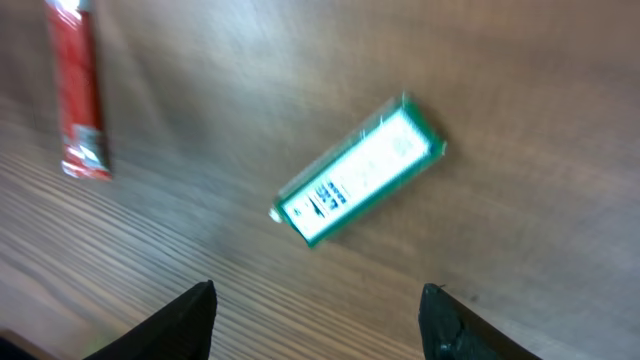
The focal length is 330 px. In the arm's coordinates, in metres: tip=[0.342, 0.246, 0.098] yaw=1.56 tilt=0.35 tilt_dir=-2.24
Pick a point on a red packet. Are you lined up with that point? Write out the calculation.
Red packet: pixel (85, 164)
Going straight down, the gripper lands at: (360, 214)
Error right in the image ≈ -0.217 m
Error up in the image ≈ 0.013 m
Image right, in the arm's axes = (cos(yaw), sin(yaw)) = (cos(1.56), sin(1.56)) = (0.011, 1.000)
Image up, in the arm's axes = (-sin(yaw), cos(yaw)) = (-1.000, 0.011)
Move = error right × image right + error up × image up = -0.217 × (0.011, 1.000) + 0.013 × (-1.000, 0.011) = (-0.015, -0.217) m
New position = tip + move = (0.342, 0.246) + (-0.015, -0.217) = (0.327, 0.029) m
Distance to move = √((-0.015)² + (-0.217)²) = 0.218 m
Lined up (within 0.02 m)? 0.218 ≥ 0.02, so no
